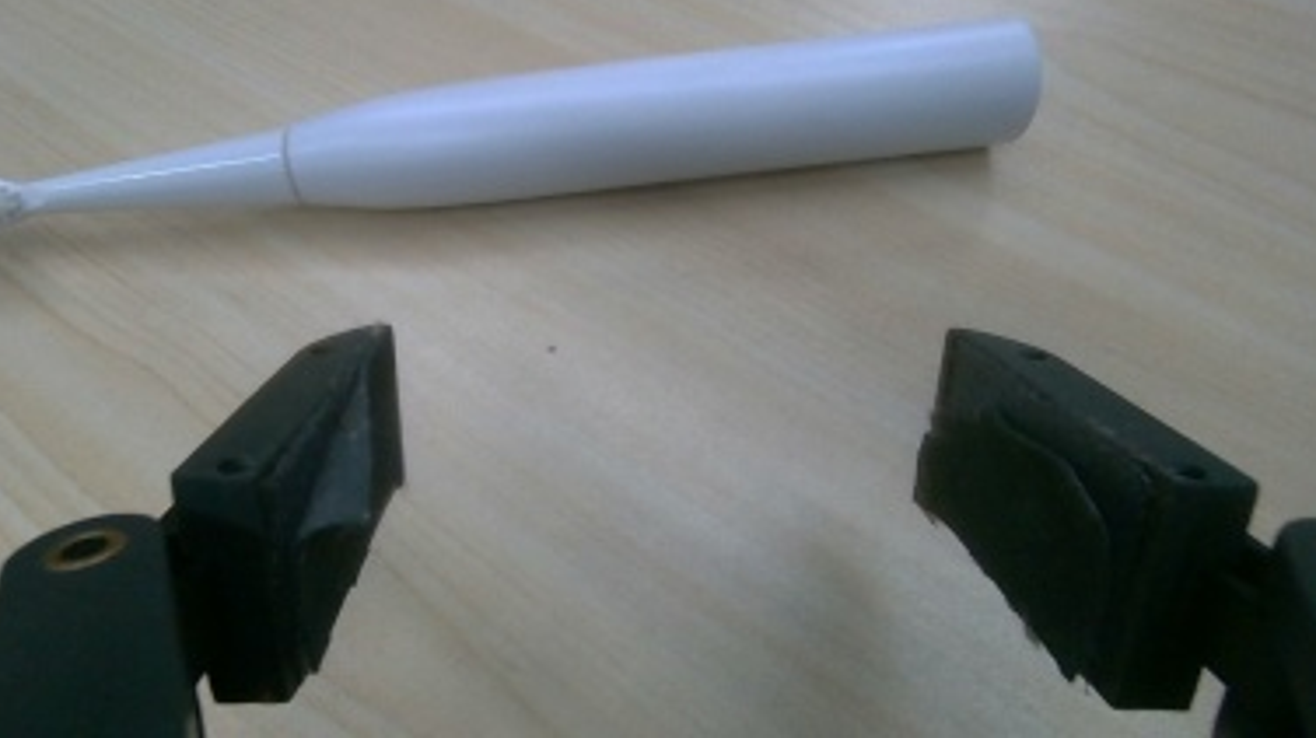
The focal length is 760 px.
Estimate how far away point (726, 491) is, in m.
0.135
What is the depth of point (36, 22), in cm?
20.6
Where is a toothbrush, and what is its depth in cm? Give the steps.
Location: (554, 127)
Endpoints: (454, 86), (468, 204)
Size in the image = √((468 − 454)² + (204 − 86)²) = 119 px
Actual size ≈ 2.4 cm
Distance = focal length × actual size ÷ size in the image = 760 × 2.4 ÷ 119 = 15.3 cm
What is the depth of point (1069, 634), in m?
0.072
